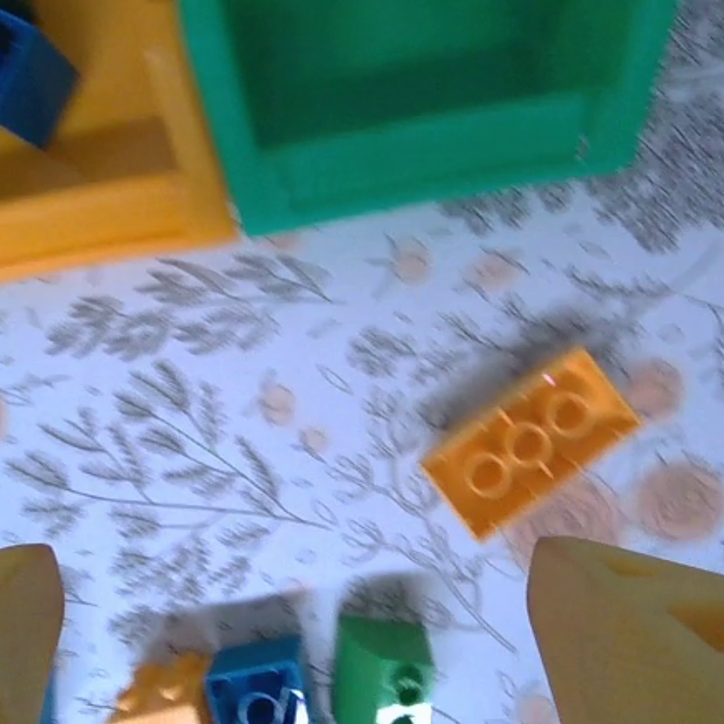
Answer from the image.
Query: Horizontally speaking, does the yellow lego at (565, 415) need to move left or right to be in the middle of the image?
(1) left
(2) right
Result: 1
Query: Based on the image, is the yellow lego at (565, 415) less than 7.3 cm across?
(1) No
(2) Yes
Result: 2
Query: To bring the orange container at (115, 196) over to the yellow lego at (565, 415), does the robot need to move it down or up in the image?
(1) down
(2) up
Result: 1
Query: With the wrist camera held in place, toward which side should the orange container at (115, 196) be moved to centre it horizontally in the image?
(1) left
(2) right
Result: 2
